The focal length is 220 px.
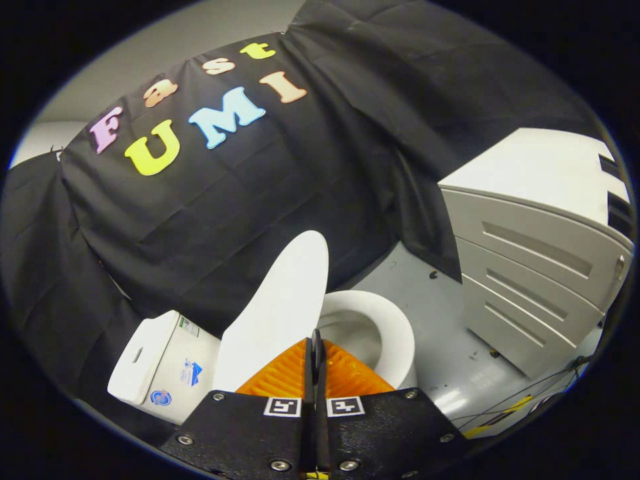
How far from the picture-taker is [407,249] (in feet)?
3.532

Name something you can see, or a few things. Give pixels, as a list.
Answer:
- toilet tank (143, 357)
- smooth glossy white toilet lid (279, 313)

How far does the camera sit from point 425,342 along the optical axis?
597mm

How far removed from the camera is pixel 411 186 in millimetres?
1049

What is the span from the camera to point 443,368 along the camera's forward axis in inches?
18.66

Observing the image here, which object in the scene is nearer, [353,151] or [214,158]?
[214,158]

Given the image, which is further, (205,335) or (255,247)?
(255,247)

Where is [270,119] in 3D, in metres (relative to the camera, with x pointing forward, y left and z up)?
(0.988, 0.264, 0.745)

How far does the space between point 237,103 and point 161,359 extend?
4.290 feet

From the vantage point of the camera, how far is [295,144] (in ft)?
3.464

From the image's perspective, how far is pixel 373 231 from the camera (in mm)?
1305

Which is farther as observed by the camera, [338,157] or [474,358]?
[338,157]

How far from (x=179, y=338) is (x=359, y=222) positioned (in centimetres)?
110.0

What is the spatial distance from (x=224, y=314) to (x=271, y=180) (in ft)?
2.908

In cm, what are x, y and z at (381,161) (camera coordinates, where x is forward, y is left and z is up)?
(111.0, -34.0, 50.1)

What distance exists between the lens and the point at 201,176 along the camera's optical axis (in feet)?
3.121

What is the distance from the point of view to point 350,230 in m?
1.244

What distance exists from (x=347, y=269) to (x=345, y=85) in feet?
3.928
